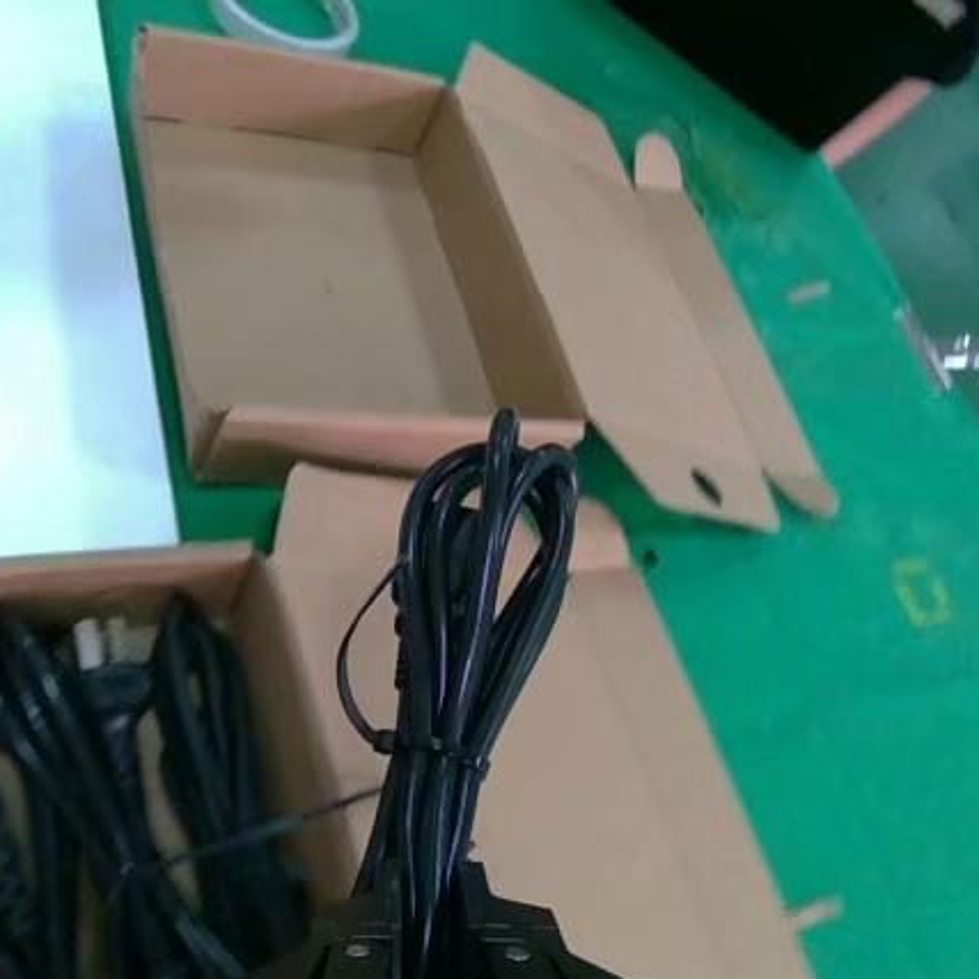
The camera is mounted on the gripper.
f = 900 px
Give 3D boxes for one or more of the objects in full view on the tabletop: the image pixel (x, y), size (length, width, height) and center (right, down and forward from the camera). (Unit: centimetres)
1. open cardboard box: [358, 264], [33.7, 30.5, 5.6], [-1.2, -11.9, 49.7] cm

